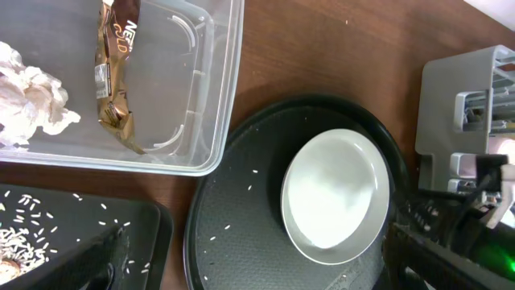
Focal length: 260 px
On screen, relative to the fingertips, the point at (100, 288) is lower.
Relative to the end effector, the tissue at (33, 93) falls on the left.
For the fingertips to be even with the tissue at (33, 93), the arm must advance 13cm.
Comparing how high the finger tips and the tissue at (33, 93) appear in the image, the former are lower.
